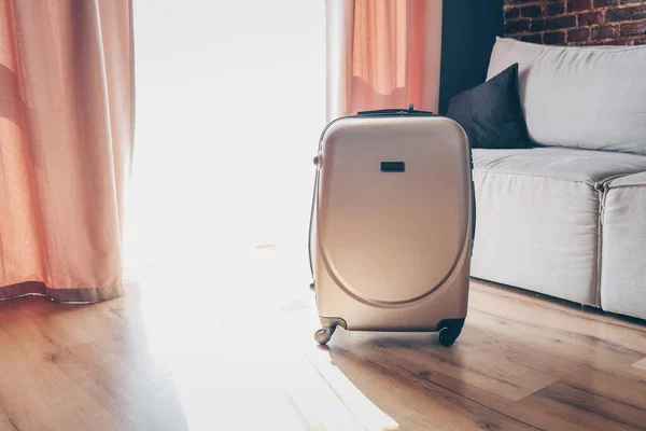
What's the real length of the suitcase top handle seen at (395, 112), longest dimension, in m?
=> Roughly 0.210 m.
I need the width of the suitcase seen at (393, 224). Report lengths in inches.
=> Roughly 16.9 in.
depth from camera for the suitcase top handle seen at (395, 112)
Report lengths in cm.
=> Roughly 270.2 cm.
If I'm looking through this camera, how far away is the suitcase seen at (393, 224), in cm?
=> Roughly 256.1 cm.
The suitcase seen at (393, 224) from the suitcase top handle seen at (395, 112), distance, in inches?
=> Roughly 13.5 in.
